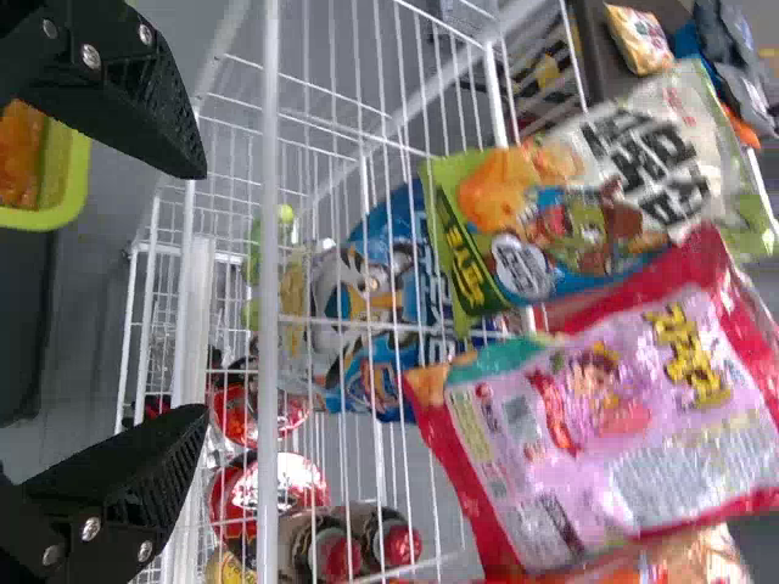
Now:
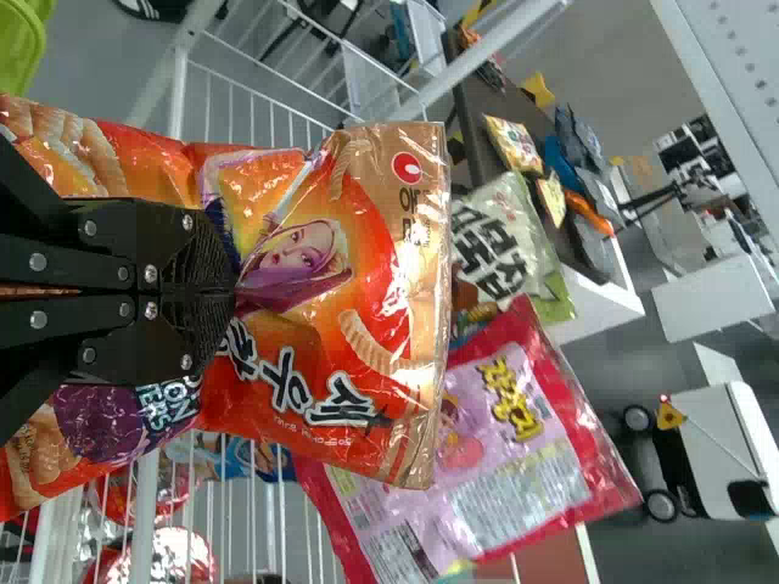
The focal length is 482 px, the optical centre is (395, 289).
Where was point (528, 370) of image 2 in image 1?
[714, 320]
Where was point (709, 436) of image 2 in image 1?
out of view
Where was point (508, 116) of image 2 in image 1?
[634, 5]
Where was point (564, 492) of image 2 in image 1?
[753, 470]
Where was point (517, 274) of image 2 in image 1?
[696, 194]
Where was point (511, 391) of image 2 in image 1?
[691, 346]
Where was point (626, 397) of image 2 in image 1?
hidden
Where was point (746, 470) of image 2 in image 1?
out of view
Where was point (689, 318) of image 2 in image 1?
out of view
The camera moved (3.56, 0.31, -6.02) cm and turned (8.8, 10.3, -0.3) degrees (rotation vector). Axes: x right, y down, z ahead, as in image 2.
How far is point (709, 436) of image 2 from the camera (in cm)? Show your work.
Same point in image 1: out of view, so can't triangulate
Estimated depth: about 278.4 cm
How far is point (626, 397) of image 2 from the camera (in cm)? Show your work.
Same point in image 1: hidden, so can't triangulate
Estimated depth: about 336.9 cm
